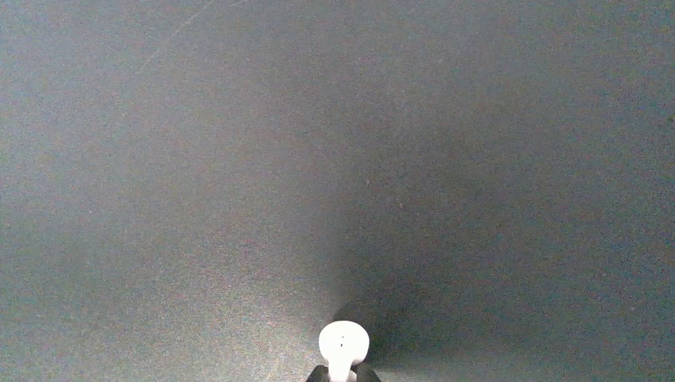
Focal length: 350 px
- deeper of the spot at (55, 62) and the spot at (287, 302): the spot at (55, 62)
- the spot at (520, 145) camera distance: 4.3 inches
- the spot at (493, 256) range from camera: 4.3 inches
